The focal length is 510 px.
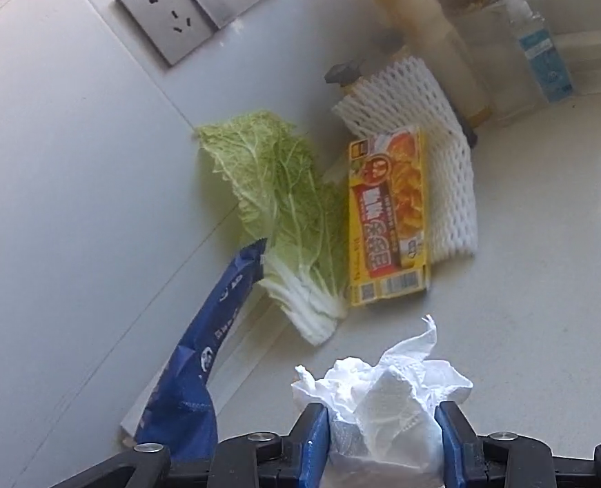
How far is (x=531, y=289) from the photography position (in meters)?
0.327

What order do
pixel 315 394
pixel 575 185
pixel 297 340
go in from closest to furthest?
1. pixel 315 394
2. pixel 575 185
3. pixel 297 340

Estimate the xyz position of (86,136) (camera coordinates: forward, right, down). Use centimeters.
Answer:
(41.0, -18.2, -9.3)

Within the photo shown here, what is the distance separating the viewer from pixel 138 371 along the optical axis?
1.456 ft

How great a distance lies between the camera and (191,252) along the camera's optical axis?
0.466m

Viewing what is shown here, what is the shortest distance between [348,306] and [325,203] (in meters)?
0.119

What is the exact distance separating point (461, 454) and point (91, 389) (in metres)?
0.405

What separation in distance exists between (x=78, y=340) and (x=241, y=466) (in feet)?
1.253

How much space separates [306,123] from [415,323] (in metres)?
0.244

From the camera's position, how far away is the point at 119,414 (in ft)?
1.427

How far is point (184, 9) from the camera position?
43.6cm

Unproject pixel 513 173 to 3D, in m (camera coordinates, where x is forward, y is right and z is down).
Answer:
(0.439, 0.189, -0.066)

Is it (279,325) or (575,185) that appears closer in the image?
(575,185)

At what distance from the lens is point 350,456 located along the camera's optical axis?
0.361 feet

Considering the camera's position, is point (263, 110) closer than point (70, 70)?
No

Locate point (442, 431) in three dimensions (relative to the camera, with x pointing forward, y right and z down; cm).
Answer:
(10.5, 3.0, 4.1)

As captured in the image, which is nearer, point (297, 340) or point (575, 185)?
point (575, 185)

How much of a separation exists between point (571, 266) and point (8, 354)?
1.453ft

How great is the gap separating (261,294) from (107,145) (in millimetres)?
198

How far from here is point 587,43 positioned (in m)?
0.433

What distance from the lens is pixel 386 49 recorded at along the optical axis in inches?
19.10

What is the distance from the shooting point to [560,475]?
7.4cm

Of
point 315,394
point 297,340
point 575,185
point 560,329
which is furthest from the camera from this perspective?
point 297,340
